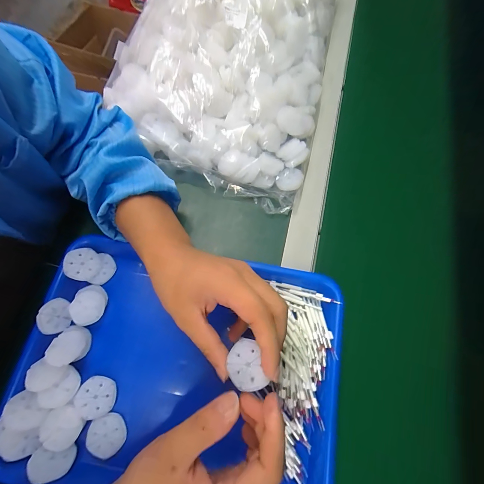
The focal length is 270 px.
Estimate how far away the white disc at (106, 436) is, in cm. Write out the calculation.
Edge pixels: (108, 413), (108, 459)
Physical size: about 4.7 cm
Size in the image = 459 - 413 = 46 px
Distance from the camera = focal length * physical size / size in the image = 270 * 4.7 / 46 = 27.6 cm
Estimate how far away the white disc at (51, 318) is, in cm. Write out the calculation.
Edge pixels: (53, 298), (53, 334)
Physical size: about 4.0 cm
Size in the image = 334 - 298 = 36 px
Distance from the camera = focal length * physical size / size in the image = 270 * 4.0 / 36 = 30.0 cm
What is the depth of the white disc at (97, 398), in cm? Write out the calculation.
Edge pixels: (94, 376), (94, 419)
Physical size: about 4.6 cm
Size in the image = 419 - 376 = 43 px
Distance from the camera = focal length * physical size / size in the image = 270 * 4.6 / 43 = 28.9 cm
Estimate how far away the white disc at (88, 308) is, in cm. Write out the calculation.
Edge pixels: (88, 285), (88, 325)
Physical size: about 4.7 cm
Size in the image = 325 - 285 = 40 px
Distance from the camera = focal length * physical size / size in the image = 270 * 4.7 / 40 = 31.7 cm
